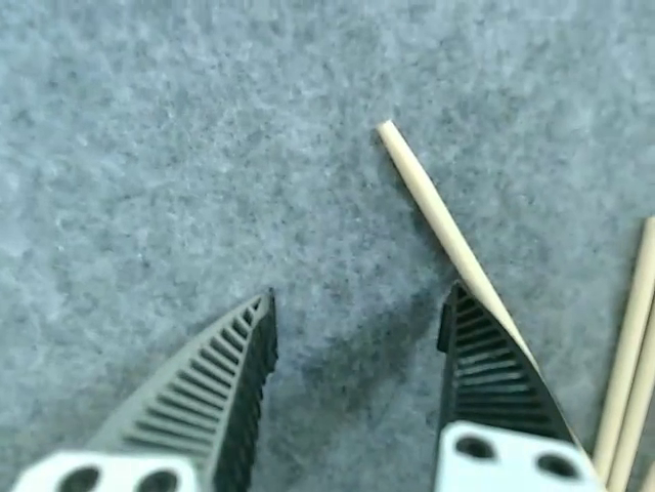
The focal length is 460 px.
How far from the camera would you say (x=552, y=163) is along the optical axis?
0.448 ft

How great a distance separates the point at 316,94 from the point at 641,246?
0.115 metres

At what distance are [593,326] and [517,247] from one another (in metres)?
0.041

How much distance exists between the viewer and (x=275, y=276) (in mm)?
126

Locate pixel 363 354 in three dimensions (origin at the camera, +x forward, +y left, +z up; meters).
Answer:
(0.136, -0.011, -0.031)

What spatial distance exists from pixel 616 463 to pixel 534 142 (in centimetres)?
11.7

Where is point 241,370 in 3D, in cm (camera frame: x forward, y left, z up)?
(9.9, 1.8, -2.6)

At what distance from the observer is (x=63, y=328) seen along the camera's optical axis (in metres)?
0.118

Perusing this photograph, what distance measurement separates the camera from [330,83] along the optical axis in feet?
0.388

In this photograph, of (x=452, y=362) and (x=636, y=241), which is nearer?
(x=452, y=362)

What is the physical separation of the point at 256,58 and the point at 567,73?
87 mm

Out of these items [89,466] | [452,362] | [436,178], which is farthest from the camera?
[436,178]

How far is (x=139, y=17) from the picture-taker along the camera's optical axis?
106 mm

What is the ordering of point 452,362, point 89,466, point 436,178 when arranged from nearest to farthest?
point 89,466 < point 452,362 < point 436,178

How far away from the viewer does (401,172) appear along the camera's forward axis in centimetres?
12.4

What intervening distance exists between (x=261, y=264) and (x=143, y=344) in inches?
1.48

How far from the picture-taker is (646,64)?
0.136 m

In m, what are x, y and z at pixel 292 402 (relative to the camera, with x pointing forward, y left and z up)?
(0.135, 0.010, -0.045)

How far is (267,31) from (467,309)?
0.083 m

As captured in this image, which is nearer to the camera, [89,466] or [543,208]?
[89,466]

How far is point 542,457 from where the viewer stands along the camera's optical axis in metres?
0.073

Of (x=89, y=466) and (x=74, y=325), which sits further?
(x=74, y=325)

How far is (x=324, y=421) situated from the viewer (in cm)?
13.9
